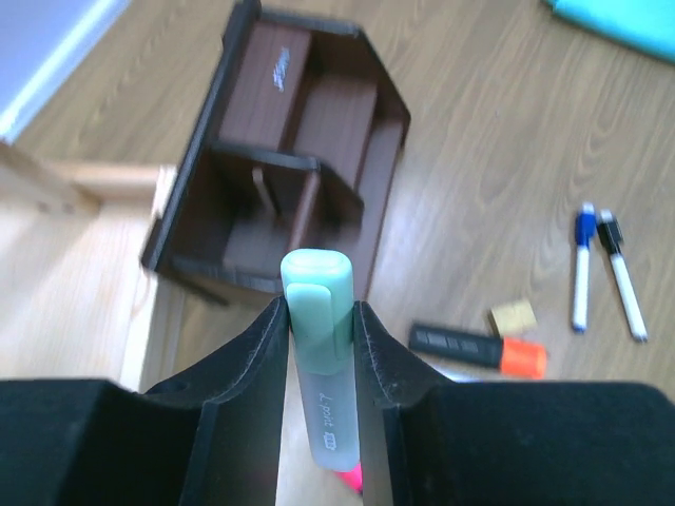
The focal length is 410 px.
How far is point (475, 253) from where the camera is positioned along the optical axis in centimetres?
36.1

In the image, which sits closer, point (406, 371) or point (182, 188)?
point (406, 371)

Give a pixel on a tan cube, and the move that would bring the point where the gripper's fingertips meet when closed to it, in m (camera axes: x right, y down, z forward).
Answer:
[512,315], offset (0.146, 0.028, 0.185)

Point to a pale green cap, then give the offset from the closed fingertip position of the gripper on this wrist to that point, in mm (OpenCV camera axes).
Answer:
[315,277], offset (-1, -13, -18)

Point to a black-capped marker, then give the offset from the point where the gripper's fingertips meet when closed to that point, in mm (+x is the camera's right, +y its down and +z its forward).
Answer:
(622, 277), offset (242, -2, 192)

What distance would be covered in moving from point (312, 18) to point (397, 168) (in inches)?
6.01

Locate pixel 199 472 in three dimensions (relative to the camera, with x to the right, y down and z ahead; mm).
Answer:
(-20, 30, 58)

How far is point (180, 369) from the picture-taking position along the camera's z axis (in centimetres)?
34.7

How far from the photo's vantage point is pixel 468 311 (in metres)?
0.35

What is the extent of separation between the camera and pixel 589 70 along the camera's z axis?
40.5cm

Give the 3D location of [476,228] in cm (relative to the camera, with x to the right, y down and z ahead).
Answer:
(12.1, -2.7, 36.8)

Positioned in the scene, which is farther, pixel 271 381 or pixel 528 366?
pixel 528 366

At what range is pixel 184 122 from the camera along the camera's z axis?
412mm

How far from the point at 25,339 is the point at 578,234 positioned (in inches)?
19.24

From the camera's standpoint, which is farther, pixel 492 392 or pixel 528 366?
pixel 528 366

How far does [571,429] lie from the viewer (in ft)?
0.10

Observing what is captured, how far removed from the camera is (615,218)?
362 millimetres

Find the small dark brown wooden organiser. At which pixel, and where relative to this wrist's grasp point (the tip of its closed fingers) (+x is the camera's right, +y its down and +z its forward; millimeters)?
(284, 158), offset (-27, -79, 99)

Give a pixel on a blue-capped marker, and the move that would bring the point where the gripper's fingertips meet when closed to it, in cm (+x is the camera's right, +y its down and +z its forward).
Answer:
[582,265], offset (21.1, -1.3, 19.6)

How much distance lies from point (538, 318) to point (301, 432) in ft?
0.71

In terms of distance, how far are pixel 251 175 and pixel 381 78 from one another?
5.28 inches

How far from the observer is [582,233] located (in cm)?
35.0
